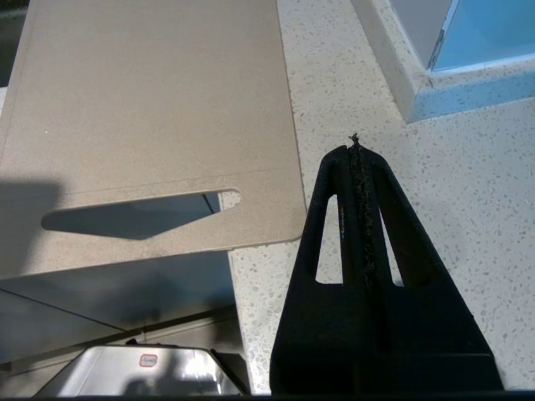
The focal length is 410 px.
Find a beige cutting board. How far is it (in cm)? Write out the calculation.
Position in the image: (148, 113)
Edge pixels: (1, 117), (286, 79)
Size in pixels = sqrt((286 - 1)^2 + (117 - 79)^2) = 288 px
True size ≈ 25.9 cm
Distance = focal length * true size / size in pixels = 410 * 25.9 / 288 = 36.9 cm
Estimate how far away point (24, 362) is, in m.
1.083
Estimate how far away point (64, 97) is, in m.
0.375
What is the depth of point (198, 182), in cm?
33.5
